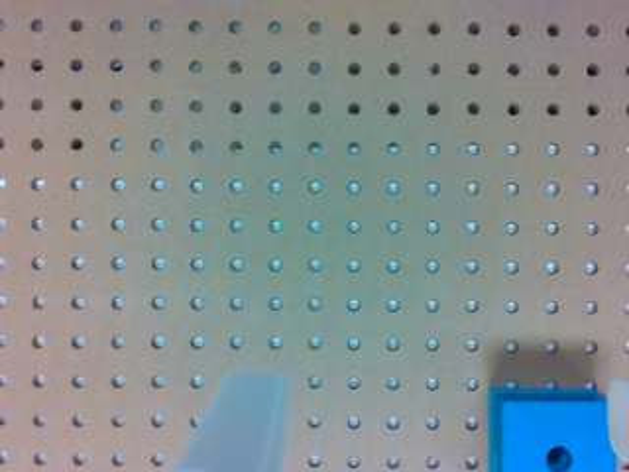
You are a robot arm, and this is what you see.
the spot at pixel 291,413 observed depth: 39.1 cm
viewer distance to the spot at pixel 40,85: 38.7 cm
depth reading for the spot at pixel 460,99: 38.8 cm
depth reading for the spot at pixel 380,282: 38.9 cm
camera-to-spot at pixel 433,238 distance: 38.9 cm
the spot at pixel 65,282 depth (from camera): 38.9 cm
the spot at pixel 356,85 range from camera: 38.7 cm
